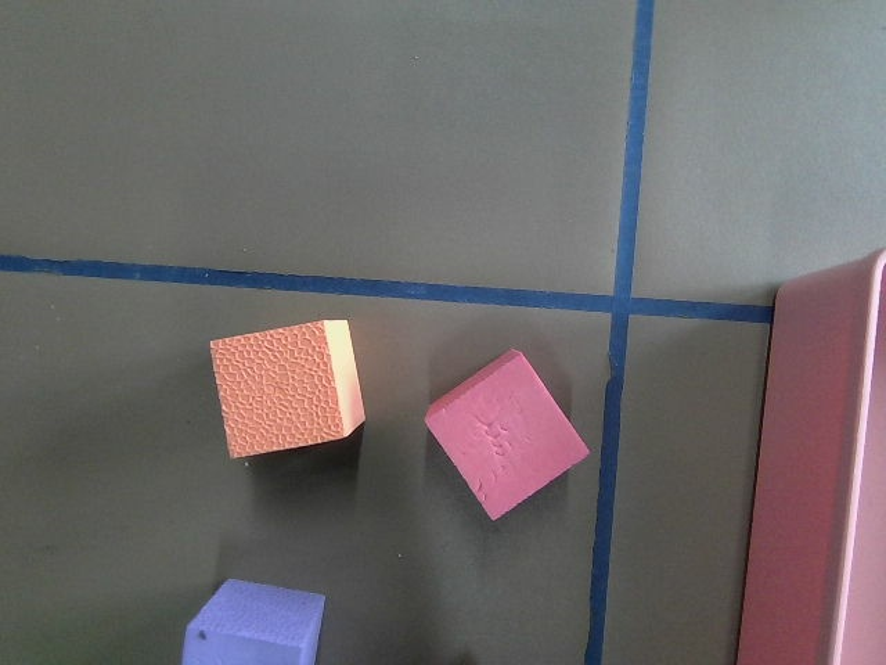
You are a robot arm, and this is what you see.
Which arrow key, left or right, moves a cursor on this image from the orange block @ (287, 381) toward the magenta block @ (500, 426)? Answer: right
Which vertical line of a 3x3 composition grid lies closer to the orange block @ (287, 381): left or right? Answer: left
